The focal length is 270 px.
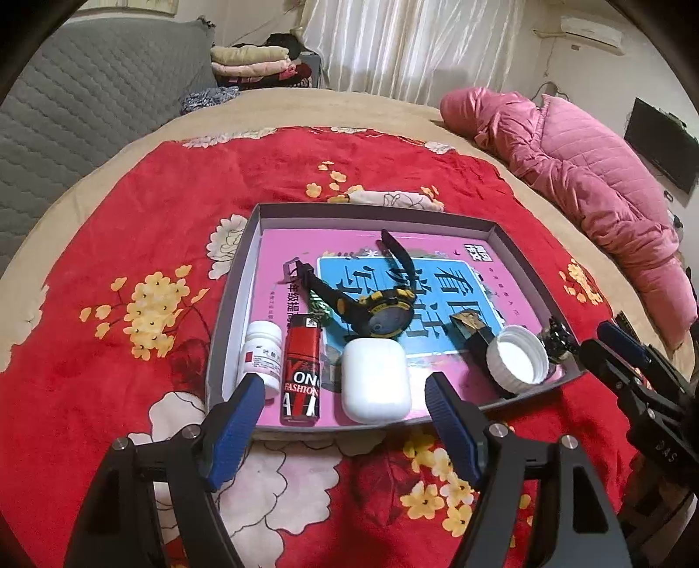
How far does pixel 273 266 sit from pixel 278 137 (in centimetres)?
37.2

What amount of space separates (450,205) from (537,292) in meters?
0.214

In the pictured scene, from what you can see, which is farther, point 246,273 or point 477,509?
point 246,273

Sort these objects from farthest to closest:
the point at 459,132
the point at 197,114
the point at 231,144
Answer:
the point at 459,132 > the point at 197,114 > the point at 231,144

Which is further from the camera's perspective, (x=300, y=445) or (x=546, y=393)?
(x=546, y=393)

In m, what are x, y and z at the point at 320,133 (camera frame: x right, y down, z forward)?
(-0.058, -0.389, 0.512)

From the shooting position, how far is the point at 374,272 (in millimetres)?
253

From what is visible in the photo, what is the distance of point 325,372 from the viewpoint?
182 mm

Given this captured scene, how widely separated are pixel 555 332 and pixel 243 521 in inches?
10.66

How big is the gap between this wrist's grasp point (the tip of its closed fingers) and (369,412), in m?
0.035

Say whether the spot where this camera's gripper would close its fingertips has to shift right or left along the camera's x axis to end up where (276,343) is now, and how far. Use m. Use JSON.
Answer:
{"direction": "left", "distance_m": 0.045}

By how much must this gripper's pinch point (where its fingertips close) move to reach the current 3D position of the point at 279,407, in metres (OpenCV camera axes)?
(-0.042, 0.029, 0.025)

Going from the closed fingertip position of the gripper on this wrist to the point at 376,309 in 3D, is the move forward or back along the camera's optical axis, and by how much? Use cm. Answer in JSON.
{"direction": "forward", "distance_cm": 4.7}

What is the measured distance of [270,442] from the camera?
0.489ft

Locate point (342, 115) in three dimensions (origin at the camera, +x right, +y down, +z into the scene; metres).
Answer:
(-0.015, -0.632, 0.726)

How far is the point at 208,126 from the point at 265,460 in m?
0.802

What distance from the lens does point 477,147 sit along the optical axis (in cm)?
75.0

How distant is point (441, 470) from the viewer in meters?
0.151

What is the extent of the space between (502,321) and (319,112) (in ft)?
2.794

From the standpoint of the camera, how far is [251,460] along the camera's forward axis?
139mm

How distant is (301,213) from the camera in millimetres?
278

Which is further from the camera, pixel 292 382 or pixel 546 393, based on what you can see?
pixel 546 393

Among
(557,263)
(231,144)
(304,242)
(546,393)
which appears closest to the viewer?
(546,393)

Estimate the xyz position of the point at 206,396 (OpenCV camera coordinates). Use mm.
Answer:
(-78, 50, 129)

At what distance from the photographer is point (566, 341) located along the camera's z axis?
0.168 meters

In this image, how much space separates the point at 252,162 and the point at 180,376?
1.199 feet

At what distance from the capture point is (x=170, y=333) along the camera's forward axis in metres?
0.187
